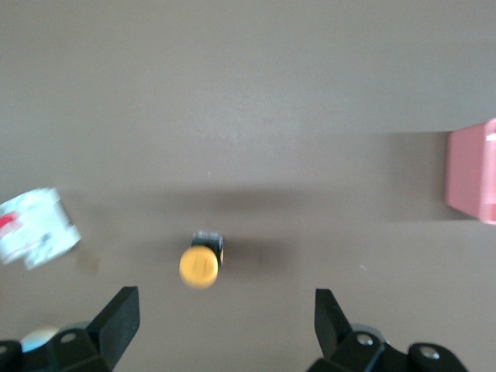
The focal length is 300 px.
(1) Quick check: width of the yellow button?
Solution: 3.9cm
